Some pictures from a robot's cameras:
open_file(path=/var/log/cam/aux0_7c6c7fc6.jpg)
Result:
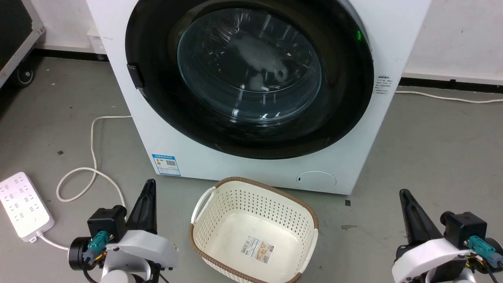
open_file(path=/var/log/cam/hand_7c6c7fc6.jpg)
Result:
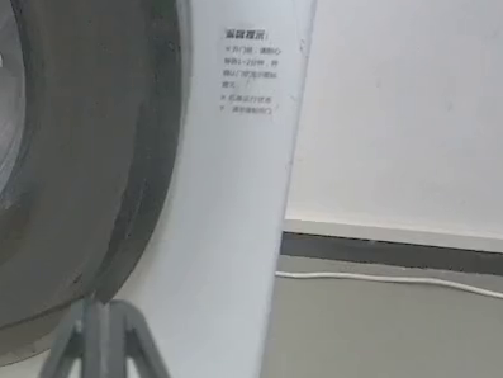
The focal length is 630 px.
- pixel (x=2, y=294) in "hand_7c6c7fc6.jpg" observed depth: 38.5 cm
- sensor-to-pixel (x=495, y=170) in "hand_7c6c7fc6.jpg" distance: 95.6 cm
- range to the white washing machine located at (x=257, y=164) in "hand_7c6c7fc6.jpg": 38.2 cm
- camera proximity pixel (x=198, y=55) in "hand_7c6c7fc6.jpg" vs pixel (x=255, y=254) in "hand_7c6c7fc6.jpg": Pixel (x=198, y=55) in "hand_7c6c7fc6.jpg"
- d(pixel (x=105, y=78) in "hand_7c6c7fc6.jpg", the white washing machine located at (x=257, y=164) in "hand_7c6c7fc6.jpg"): 10.9 cm
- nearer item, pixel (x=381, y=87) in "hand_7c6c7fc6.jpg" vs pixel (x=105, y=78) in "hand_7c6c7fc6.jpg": Pixel (x=105, y=78) in "hand_7c6c7fc6.jpg"
